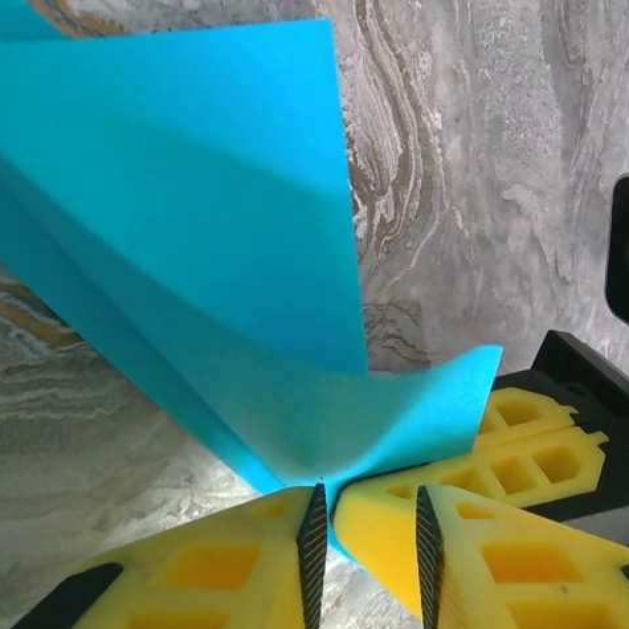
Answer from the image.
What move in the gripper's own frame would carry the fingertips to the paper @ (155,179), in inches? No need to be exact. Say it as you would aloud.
one inch to the left, two inches up, zero inches forward
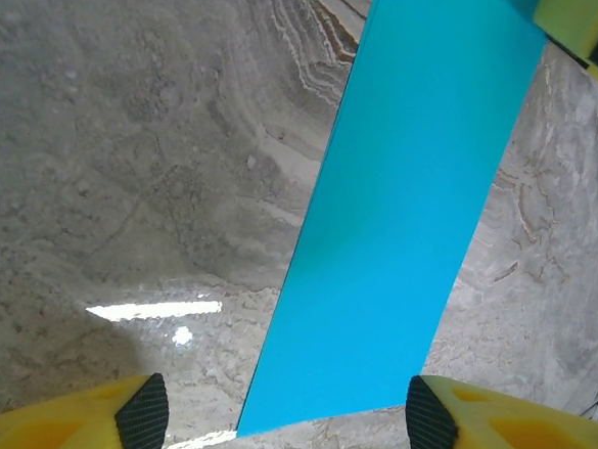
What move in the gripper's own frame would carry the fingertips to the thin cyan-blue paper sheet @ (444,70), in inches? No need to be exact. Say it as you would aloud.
two inches to the right, three inches up, three inches forward
